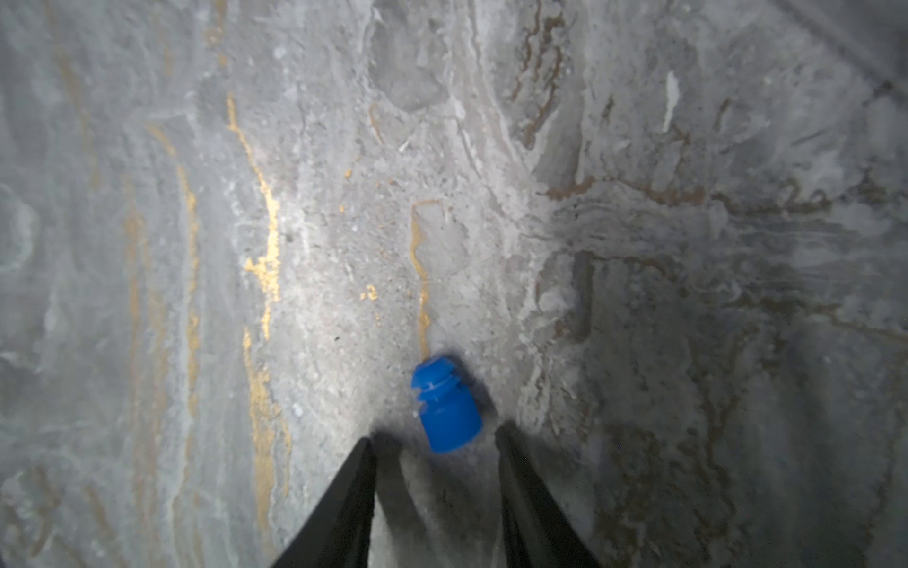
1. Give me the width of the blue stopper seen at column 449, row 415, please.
1.5 centimetres.
